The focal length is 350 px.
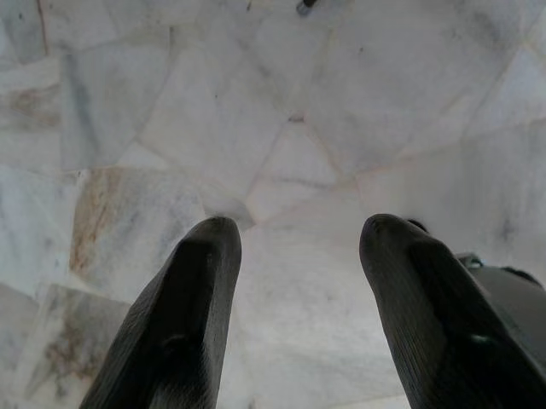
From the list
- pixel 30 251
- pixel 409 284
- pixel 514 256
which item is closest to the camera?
pixel 409 284

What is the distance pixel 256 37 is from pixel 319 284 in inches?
21.48

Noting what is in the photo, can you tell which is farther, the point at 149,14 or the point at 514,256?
the point at 149,14

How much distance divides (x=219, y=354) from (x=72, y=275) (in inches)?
38.48

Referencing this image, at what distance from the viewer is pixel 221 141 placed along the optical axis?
0.775m

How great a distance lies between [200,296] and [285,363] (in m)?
0.718

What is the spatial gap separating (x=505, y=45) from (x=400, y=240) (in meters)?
0.718

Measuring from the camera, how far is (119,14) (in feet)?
2.869

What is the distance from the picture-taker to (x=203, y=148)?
789 mm

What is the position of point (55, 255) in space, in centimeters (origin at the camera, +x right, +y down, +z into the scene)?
(-58.5, 13.3, 91.5)

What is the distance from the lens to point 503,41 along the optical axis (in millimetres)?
615

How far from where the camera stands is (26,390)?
93.1 cm

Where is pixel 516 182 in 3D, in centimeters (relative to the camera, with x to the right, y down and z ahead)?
(41.6, -3.9, 59.7)

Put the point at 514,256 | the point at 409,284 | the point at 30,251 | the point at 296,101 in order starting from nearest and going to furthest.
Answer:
the point at 409,284, the point at 514,256, the point at 296,101, the point at 30,251

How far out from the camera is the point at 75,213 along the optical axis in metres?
0.897

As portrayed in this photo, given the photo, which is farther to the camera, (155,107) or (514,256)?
(155,107)

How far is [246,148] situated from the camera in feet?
2.472

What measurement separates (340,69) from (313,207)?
283 millimetres

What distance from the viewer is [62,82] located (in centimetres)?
92.4

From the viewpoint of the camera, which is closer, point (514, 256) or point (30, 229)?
point (514, 256)

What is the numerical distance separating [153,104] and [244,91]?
24.0cm

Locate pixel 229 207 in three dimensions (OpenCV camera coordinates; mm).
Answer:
(-102, 6, 759)

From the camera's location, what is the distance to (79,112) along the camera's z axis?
903mm
